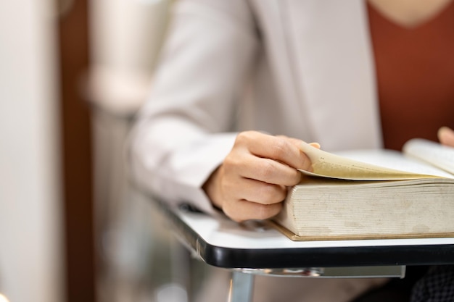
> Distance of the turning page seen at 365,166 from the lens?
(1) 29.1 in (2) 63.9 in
1
